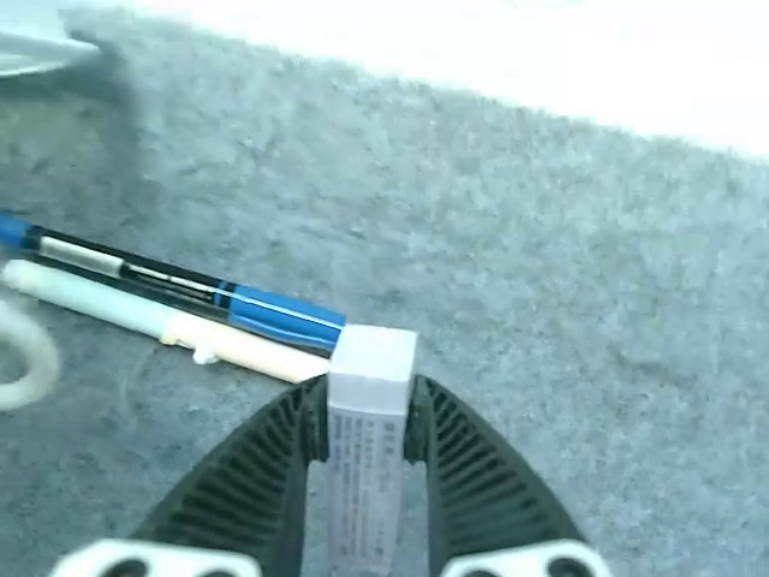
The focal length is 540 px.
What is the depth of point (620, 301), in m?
0.20
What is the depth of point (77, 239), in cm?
19.2
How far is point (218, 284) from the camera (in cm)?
19.1
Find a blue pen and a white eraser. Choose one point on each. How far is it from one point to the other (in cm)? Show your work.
Blue pen: pixel (182, 290), depth ≈ 19.0 cm
White eraser: pixel (367, 446), depth ≈ 11.9 cm
Gap in the image plane ≈ 7.7 cm
Depth gap = 19.0 − 11.9 = 7.1 cm
Straight-line distance = √(gap in the image plane² + depth gap²) = √(7.7² + 7.1²) = 10.5 cm
